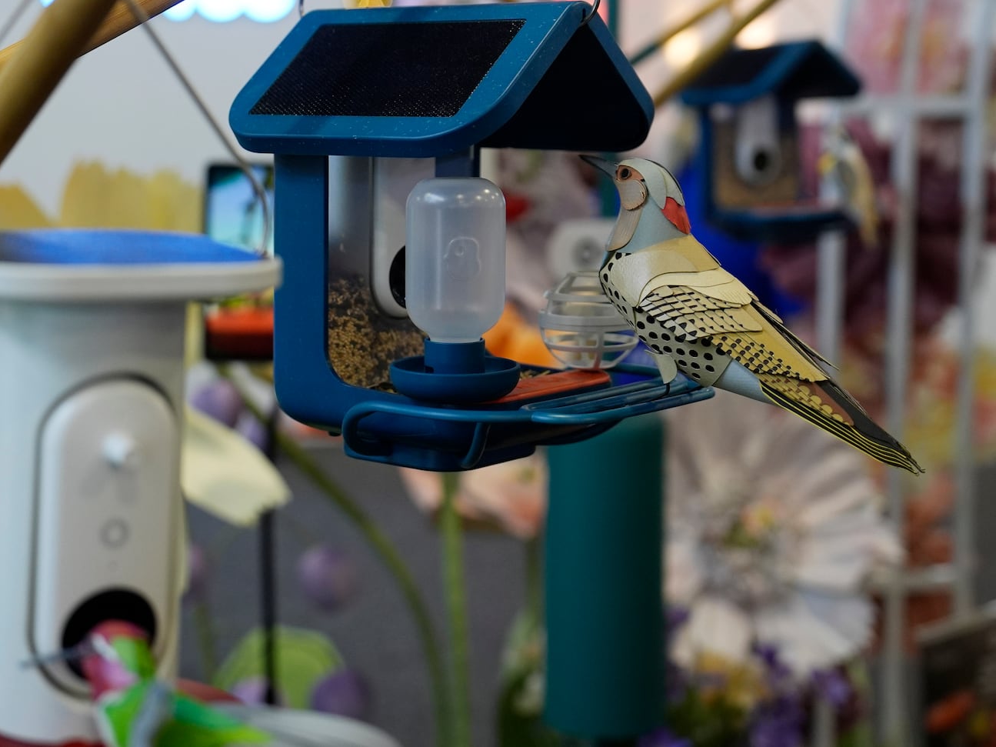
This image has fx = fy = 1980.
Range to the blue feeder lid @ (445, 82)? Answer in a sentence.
The camera is 986 mm from the blue feeder lid @ (445, 82).
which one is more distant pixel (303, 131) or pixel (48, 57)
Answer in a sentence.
Pixel (303, 131) sits farther back.
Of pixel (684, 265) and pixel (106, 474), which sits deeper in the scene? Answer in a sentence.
Pixel (684, 265) is more distant.
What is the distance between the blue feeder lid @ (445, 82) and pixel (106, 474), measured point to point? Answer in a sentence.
The distance is about 275 mm.
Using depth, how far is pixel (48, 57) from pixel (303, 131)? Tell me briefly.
About 198 mm, straight-line.
